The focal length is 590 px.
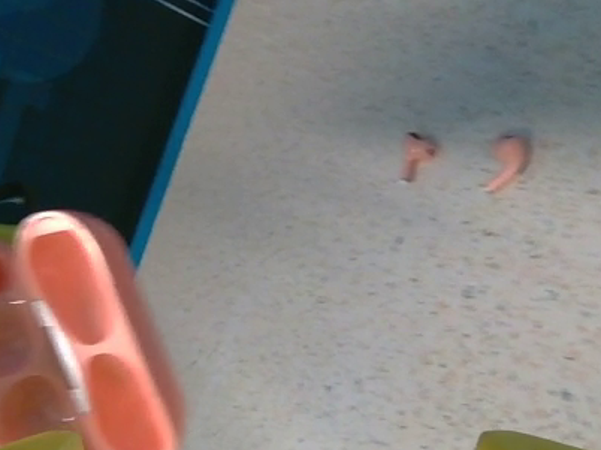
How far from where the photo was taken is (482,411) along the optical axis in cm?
28.5

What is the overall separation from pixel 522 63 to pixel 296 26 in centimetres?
27.1

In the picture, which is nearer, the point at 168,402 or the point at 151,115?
the point at 168,402

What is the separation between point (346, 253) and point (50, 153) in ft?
1.47

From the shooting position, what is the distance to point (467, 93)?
1.169 feet

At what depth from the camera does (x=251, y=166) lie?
21.29 inches

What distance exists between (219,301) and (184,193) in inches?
6.70

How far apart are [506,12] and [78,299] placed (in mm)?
315

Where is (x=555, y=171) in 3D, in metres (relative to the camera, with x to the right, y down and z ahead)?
(0.125, -0.026, 0.295)

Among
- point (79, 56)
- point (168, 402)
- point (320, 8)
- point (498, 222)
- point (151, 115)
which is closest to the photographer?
point (168, 402)

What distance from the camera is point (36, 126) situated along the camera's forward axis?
671mm

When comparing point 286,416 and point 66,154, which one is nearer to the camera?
point 286,416

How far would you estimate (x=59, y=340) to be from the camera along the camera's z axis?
4.90 inches

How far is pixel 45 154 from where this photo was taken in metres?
0.68

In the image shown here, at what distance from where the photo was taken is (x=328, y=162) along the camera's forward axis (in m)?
0.45

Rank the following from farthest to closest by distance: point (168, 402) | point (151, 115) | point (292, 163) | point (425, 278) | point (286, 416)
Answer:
point (151, 115) > point (292, 163) > point (286, 416) > point (425, 278) > point (168, 402)

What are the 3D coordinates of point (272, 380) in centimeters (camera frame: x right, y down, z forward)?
(-2.0, 11.3, 42.3)

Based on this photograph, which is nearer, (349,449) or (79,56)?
(349,449)

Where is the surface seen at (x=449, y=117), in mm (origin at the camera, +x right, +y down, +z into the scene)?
(90, -65, 363)

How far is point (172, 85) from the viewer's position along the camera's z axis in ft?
2.45

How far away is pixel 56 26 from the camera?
66.2 centimetres

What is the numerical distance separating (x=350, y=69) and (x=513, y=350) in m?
0.26

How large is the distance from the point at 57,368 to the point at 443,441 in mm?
227
